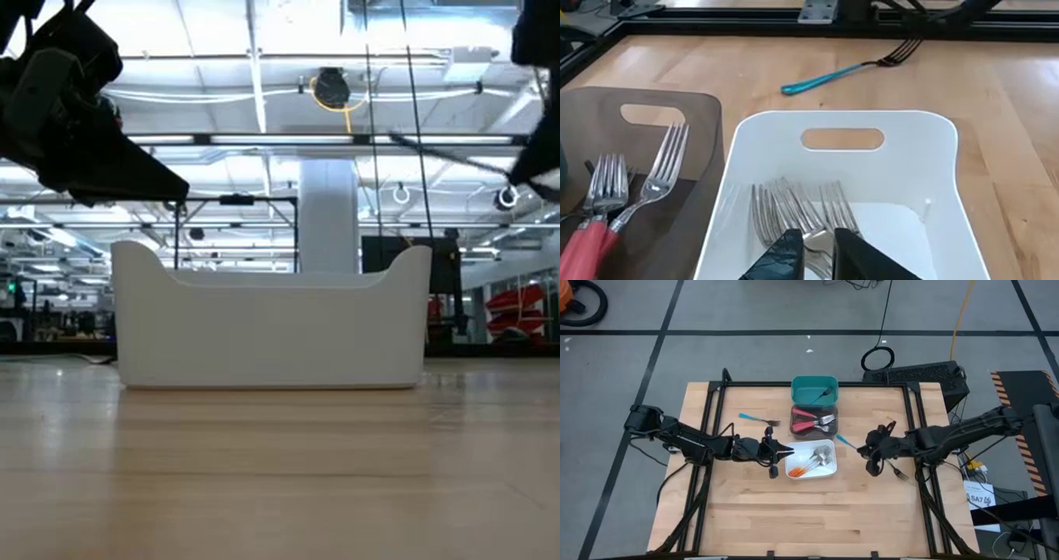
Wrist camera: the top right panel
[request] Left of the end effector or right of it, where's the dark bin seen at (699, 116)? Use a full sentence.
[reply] The dark bin seen at (699, 116) lies to the gripper's left.
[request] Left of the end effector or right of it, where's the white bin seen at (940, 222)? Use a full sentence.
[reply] The white bin seen at (940, 222) lies to the gripper's right.
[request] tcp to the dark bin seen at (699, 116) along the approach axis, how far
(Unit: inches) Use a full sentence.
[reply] The gripper's remaining advance to be level with the dark bin seen at (699, 116) is 7.5 inches.
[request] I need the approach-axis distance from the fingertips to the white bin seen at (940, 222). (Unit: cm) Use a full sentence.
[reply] Looking down the gripper's axis, the fingertips are behind the white bin seen at (940, 222) by 13.5 centimeters.
